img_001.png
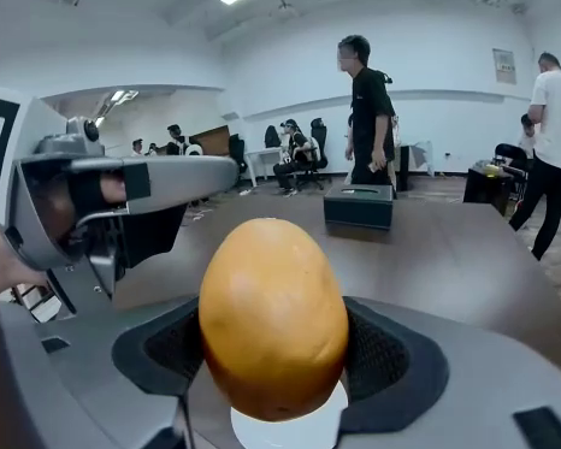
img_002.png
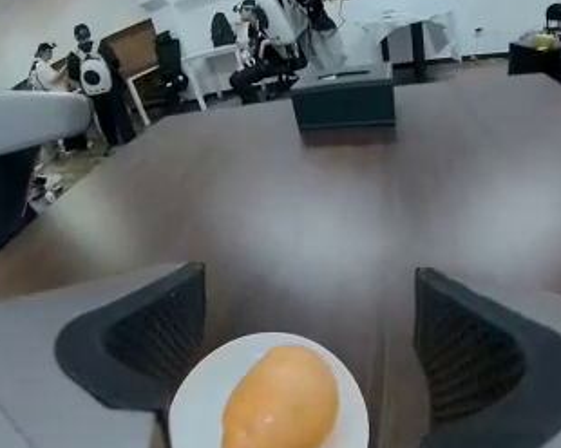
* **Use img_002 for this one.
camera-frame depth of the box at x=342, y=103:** 46.8 cm.
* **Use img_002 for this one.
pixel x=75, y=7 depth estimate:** 268.4 cm.
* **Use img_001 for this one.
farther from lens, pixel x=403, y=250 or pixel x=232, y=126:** Pixel x=232, y=126.
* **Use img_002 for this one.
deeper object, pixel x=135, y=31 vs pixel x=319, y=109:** Pixel x=135, y=31.
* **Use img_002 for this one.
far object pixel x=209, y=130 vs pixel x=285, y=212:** Pixel x=209, y=130.
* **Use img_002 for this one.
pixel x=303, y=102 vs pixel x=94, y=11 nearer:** Pixel x=303, y=102.
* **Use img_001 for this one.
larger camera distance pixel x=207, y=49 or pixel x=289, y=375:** Pixel x=207, y=49.
